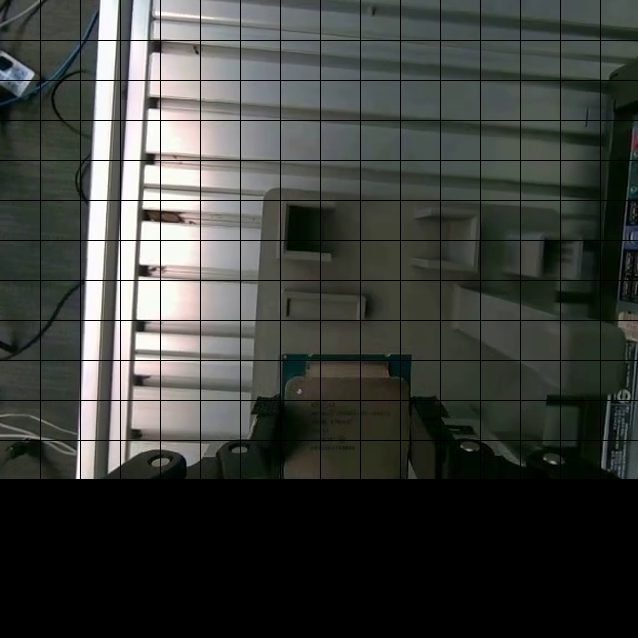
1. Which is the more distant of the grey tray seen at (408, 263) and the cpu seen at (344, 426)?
the grey tray
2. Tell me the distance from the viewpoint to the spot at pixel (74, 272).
1.100 m
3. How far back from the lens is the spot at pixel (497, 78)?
0.319 m
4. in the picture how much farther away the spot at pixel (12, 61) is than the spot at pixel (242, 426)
0.750 m
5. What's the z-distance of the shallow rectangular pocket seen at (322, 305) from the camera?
0.297 m
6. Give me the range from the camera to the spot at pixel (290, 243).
0.306 m
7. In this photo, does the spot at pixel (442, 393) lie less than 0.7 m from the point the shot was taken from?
yep
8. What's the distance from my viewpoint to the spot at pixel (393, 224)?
0.310 m
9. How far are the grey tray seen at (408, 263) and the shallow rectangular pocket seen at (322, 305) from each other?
0.069 m
